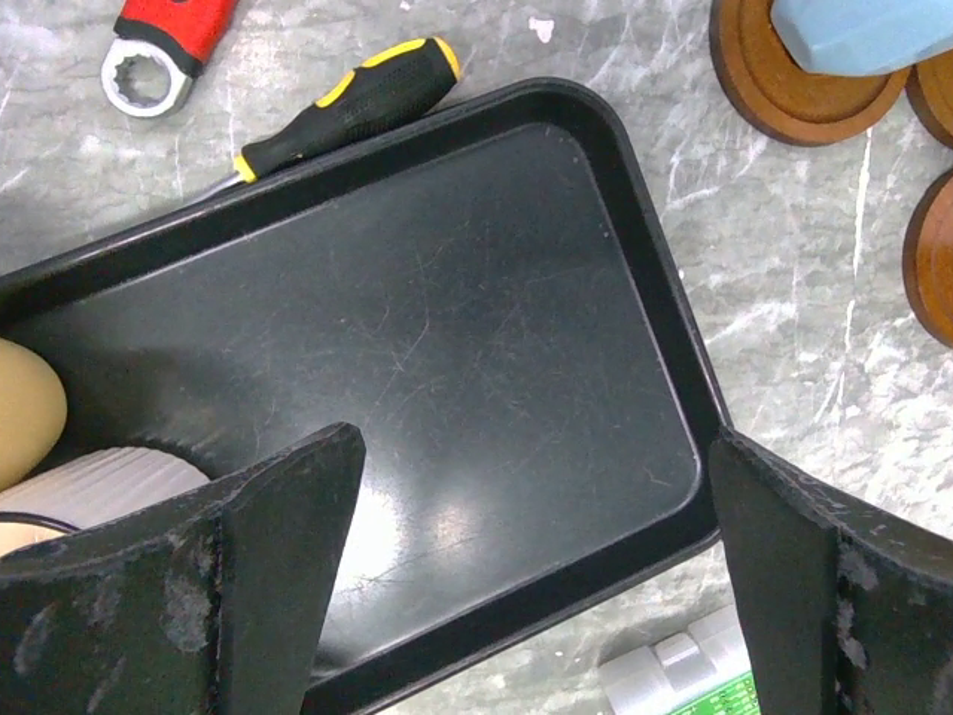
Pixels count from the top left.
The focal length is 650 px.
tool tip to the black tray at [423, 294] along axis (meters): 0.137
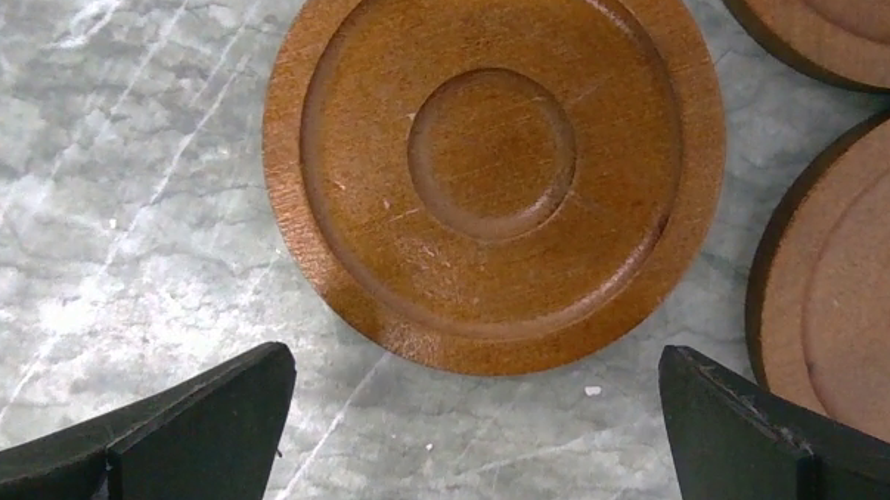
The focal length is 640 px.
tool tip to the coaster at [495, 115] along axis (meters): 0.046
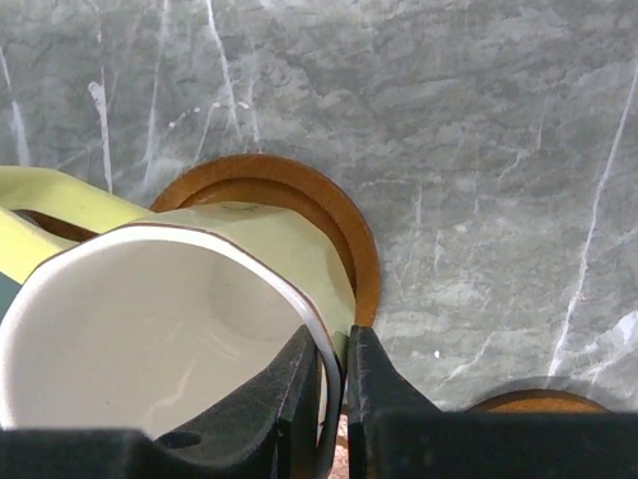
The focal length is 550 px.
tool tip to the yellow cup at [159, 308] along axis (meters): 0.019
